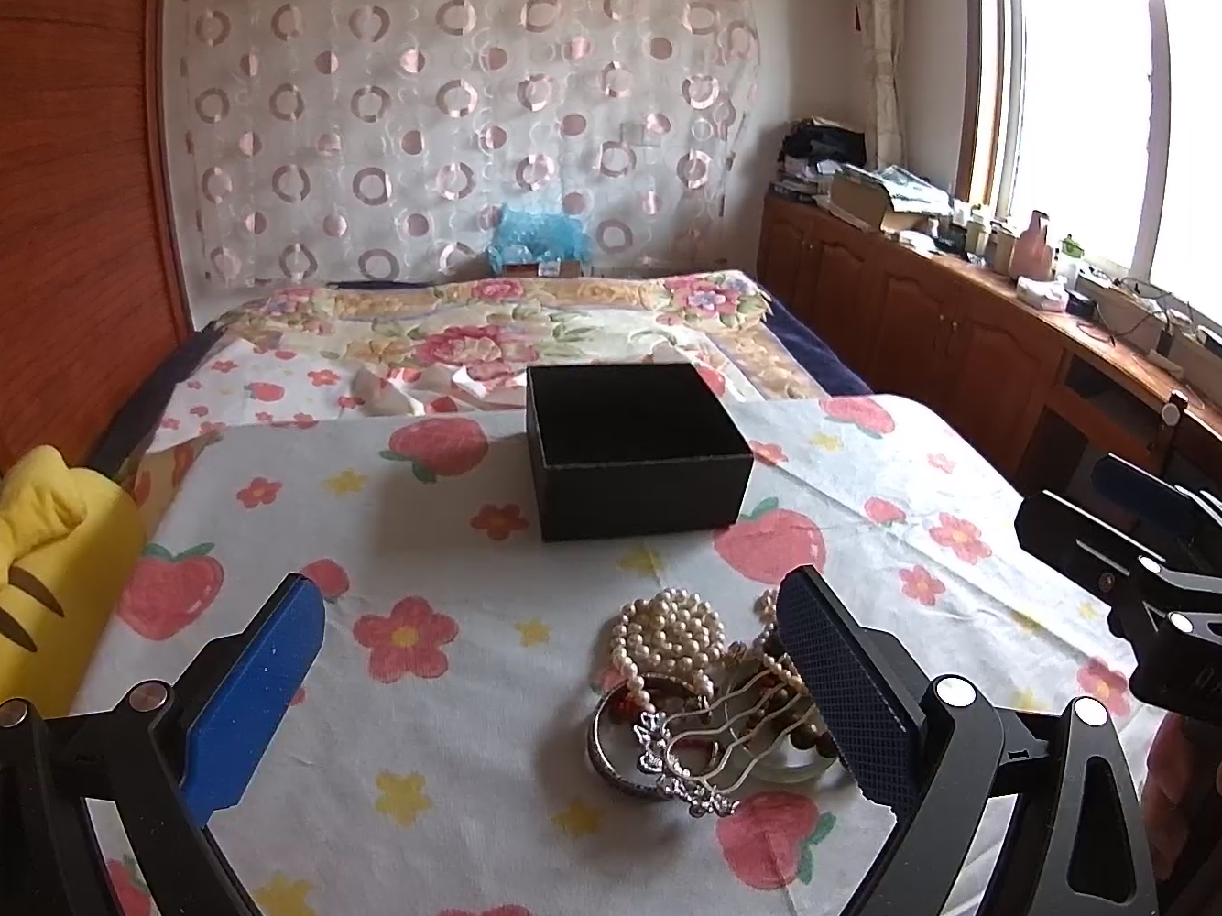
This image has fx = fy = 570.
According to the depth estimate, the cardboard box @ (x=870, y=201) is 156.9 centimetres from the camera.
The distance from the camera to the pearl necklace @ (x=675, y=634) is 27.2 centimetres.
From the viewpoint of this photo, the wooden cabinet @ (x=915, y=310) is 143.7 centimetres away.
